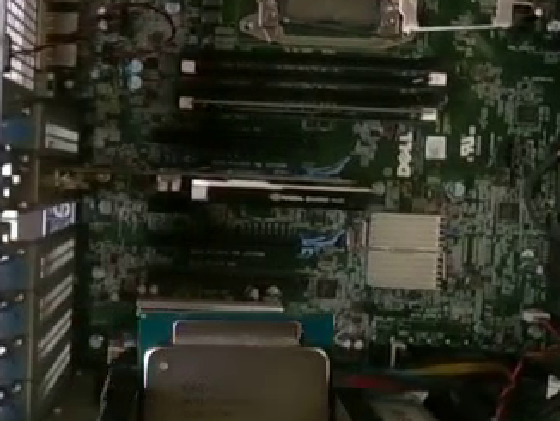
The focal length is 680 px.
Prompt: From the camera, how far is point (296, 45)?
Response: about 40.6 cm

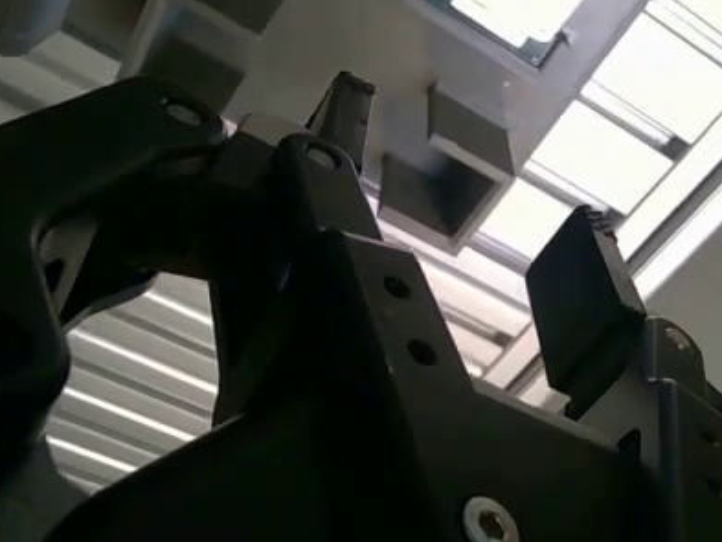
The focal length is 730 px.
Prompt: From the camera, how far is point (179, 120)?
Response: about 10.6 cm

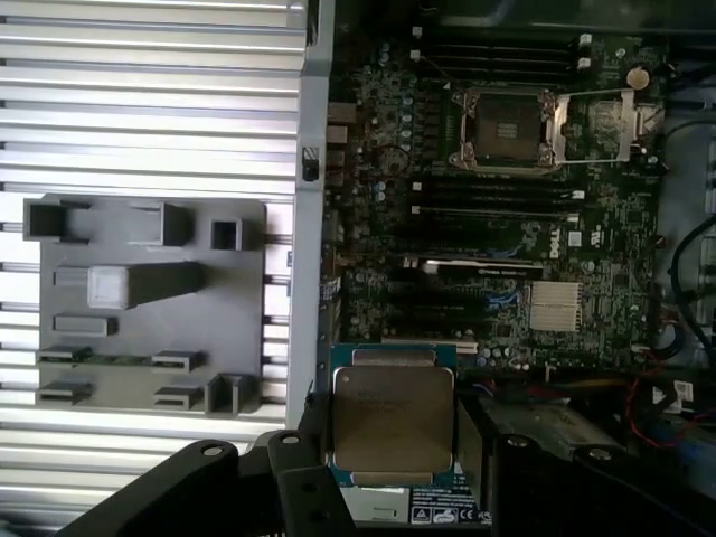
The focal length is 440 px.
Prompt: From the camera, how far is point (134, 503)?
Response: about 8.0 cm

